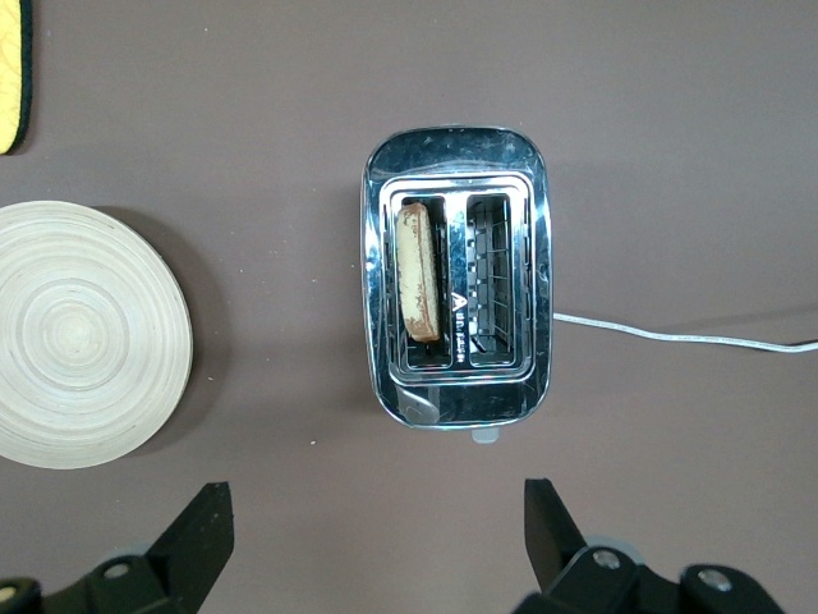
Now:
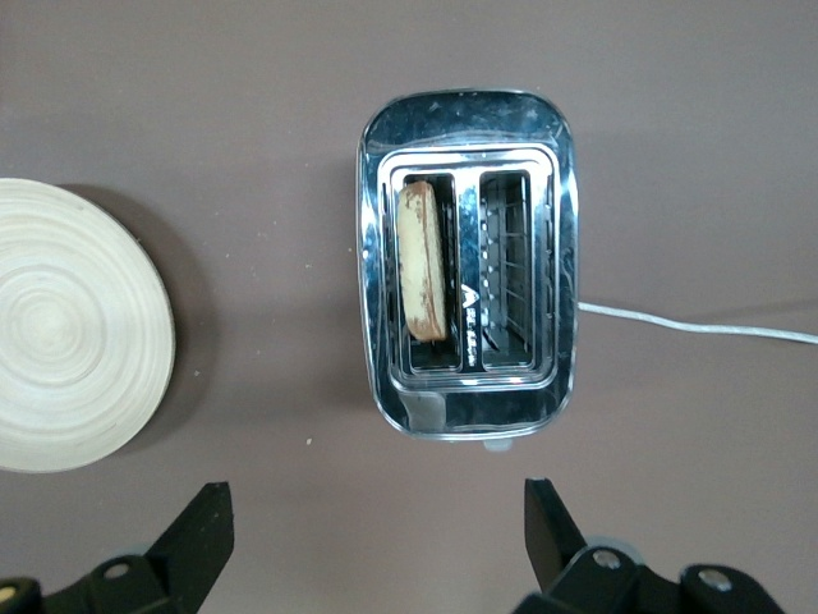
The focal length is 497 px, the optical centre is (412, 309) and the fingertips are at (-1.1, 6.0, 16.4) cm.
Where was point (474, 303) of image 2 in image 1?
[462, 307]
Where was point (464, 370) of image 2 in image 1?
[454, 367]
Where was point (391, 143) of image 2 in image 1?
[391, 171]
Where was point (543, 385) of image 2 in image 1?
[523, 379]
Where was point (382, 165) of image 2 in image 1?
[383, 190]
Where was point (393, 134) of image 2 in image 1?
[392, 164]
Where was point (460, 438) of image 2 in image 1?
[452, 426]
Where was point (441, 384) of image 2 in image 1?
[434, 379]
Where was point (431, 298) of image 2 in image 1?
[425, 301]
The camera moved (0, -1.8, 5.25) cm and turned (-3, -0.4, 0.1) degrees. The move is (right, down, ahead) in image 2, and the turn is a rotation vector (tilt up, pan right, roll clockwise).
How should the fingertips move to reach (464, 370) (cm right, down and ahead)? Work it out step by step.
Match in image 1: (454, 367)
Lens distortion: small
Corrected for the turn = (454, 367) rotated by (3, 0.4, -0.1) degrees = (457, 341)
Disparity in y = 341 − 370 = -29 px
Pixels from centre = 341 − 309 = 32 px
Depth = (focal length × move down − pixels from centre × move ahead) / disparity = (497 × (-1.8) − 32 × 5.25) / (-29) = (-894.6 − 168) / (-29) = -1062.6 / (-29) = 36.6 cm
Right of the camera = (x − centre x) × depth / focal length = (464 − 412) × 36.6 / 497 = 3.8 cm
Down from the camera = (y − centre y) × depth / focal length = (370 − 309) × 36.6 / 497 = 4.5 cm
From the fingertips = (right, down, depth) − fingertips = (3.8, 4.5, 36.6) − (-1.1, 6.0, 16.4) = (4.9, -1.5, 20.2) cm
Would the fingertips close on that exact spot? no
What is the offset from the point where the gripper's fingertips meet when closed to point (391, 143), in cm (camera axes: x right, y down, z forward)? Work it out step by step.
Match in image 1: (391, 171)
Lens distortion: small
Corrected for the turn = (391, 171) rotated by (3, 0.4, -0.1) degrees = (394, 143)
Disparity in x = 394 − 391 = 3 px, too small to triangulate
Estimated depth ≈ 33.3 cm
Right of the camera = (x − centre x) × depth / focal length = (391 − 412) × 33.3 / 497 = -1.4 cm
Down from the camera = (y − centre y) × depth / focal length = (143 − 309) × 33.3 / 497 = -11.1 cm
From the fingertips = (right, down, depth) − fingertips = (-1.4, -11.1, 33.3) − (-1.1, 6.0, 16.4) = (-0.3, -17.1, 16.9) cm
Would the fingertips close on that exact spot? no
